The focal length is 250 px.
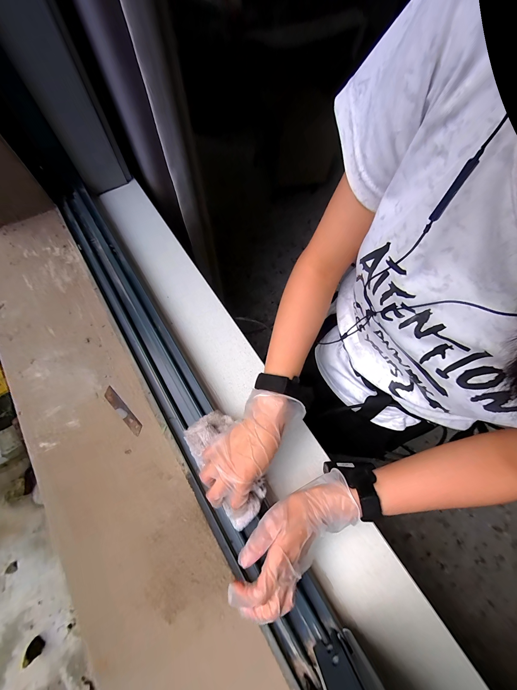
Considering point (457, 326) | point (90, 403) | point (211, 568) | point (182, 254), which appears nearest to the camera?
point (457, 326)

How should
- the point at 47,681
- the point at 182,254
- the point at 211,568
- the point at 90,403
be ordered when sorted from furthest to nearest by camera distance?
1. the point at 47,681
2. the point at 182,254
3. the point at 90,403
4. the point at 211,568

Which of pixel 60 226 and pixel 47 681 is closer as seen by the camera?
pixel 60 226

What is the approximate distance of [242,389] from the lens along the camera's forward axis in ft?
1.441

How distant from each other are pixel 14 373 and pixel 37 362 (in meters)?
0.041

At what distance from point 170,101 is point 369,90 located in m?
0.495

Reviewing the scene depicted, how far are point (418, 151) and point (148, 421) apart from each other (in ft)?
1.573

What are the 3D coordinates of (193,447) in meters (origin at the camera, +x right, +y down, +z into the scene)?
(-0.096, 0.151, 0.366)

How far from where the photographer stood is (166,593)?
0.347 m

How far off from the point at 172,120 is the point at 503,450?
0.799 m

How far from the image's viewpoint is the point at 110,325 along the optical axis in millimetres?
499

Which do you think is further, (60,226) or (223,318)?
(60,226)

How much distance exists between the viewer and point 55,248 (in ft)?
1.858

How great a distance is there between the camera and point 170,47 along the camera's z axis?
46.8 cm

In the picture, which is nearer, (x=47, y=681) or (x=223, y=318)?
(x=223, y=318)

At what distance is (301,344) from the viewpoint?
13.43 inches

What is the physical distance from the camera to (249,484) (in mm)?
303

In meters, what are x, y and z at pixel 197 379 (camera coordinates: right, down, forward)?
(-0.108, 0.061, 0.444)

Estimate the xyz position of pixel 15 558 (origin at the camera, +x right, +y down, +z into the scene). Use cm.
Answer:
(-143.2, 126.1, 147.0)

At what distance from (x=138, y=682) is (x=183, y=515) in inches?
6.82

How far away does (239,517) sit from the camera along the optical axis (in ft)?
1.082

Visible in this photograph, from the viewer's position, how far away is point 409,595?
0.342 m

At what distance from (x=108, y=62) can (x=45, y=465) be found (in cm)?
77.3
